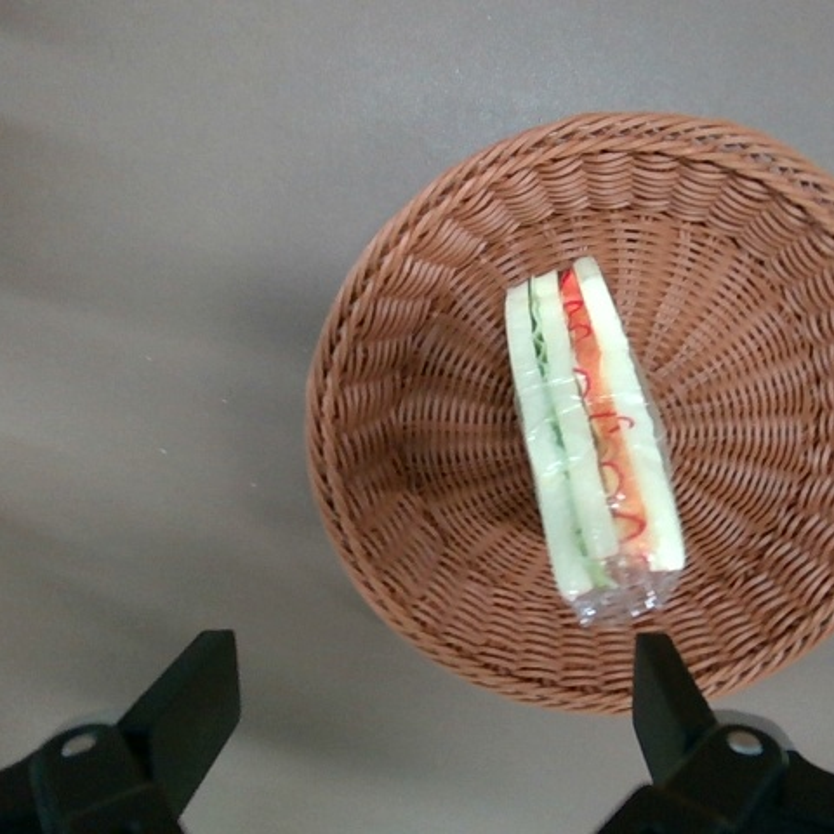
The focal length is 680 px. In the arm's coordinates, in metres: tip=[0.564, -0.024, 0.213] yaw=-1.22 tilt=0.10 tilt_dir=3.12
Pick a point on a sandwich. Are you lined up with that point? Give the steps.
Sandwich: at (595, 442)
Going straight down, the gripper lands at: (478, 430)
Error right in the picture ≈ 0.050 m
Error up in the picture ≈ 0.018 m
Picture right, in the arm's axes = (cos(yaw), sin(yaw)) = (cos(-1.22), sin(-1.22)) = (0.344, -0.939)
Picture up, in the arm's axes = (-sin(yaw), cos(yaw)) = (0.939, 0.344)
Move = error right * picture right + error up * picture up = 0.050 * (0.344, -0.939) + 0.018 * (0.939, 0.344) = (0.034, -0.041) m
Target = tip + move = (0.564, -0.024) + (0.034, -0.041) = (0.598, -0.065) m
Length of the move = sqrt(0.034^2 + (-0.041)^2) = 0.053 m
Lined up (within 0.02 m)? 0.053 >= 0.02, so no
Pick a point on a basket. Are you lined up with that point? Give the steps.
Basket: at (800, 348)
Going straight down, the gripper lands at: (478, 430)
Error right in the picture ≈ 0.164 m
Error up in the picture ≈ 0.041 m
Picture right, in the arm's axes = (cos(yaw), sin(yaw)) = (cos(-1.22), sin(-1.22)) = (0.344, -0.939)
Picture up, in the arm's axes = (-sin(yaw), cos(yaw)) = (0.939, 0.344)
Move = error right * picture right + error up * picture up = 0.164 * (0.344, -0.939) + 0.041 * (0.939, 0.344) = (0.095, -0.140) m
Target = tip + move = (0.564, -0.024) + (0.095, -0.140) = (0.659, -0.164) m
Length of the move = sqrt(0.095^2 + (-0.140)^2) = 0.169 m
Lined up (within 0.02 m)? 0.169 >= 0.02, so no
